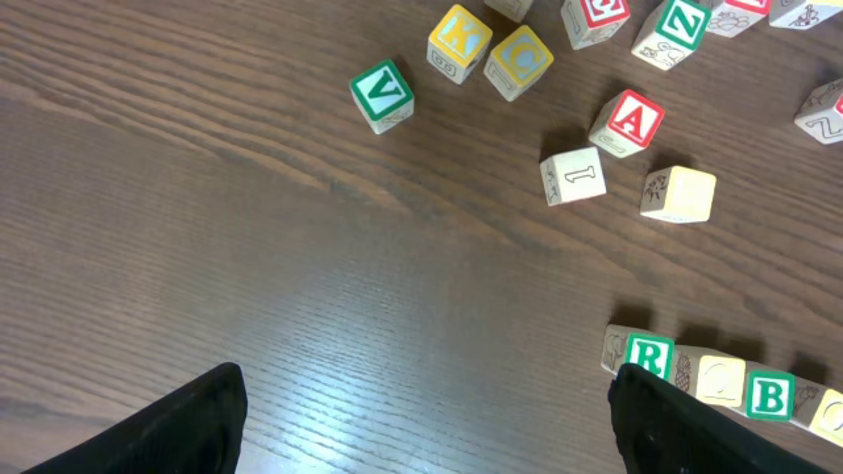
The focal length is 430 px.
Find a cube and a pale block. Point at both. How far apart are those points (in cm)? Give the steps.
Cube: at (519, 61), depth ≈ 26.5 cm
Pale block: at (572, 171), depth ≈ 26.5 cm
Difference across the image ≈ 7.6 cm
Depth difference = 26.5 - 26.5 = 0.0 cm
Straight-line distance = sqrt(difference across the image^2 + depth difference^2) = sqrt(7.6^2 + 0.0^2) = 7.6 cm
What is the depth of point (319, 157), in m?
0.29
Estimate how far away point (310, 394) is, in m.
0.29
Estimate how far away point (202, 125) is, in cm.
28.7
